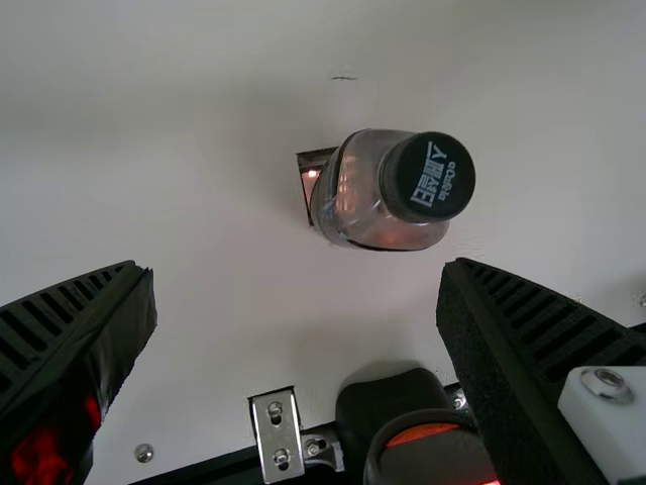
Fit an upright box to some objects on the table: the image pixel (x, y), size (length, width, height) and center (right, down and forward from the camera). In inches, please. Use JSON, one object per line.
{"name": "clear bottle", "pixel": [381, 189], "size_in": [2.4, 2.4, 6.5], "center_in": [0.9, -1.1, 9.7]}

